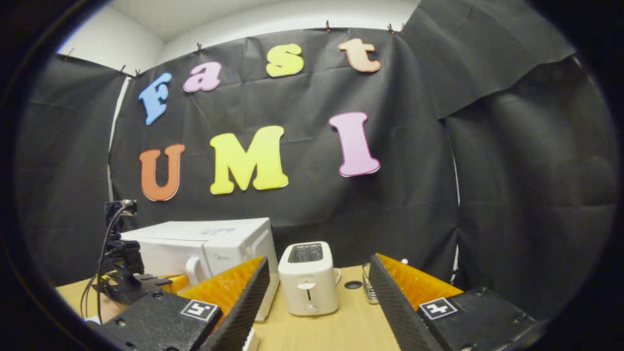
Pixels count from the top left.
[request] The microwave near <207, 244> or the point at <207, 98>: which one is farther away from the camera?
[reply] Farther: the point at <207, 98>
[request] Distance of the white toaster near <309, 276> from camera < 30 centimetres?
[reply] No
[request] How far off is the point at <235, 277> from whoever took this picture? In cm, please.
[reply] 10.5 centimetres from the camera.
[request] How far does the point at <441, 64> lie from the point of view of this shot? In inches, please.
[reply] The camera is 25.9 inches from the point at <441, 64>.
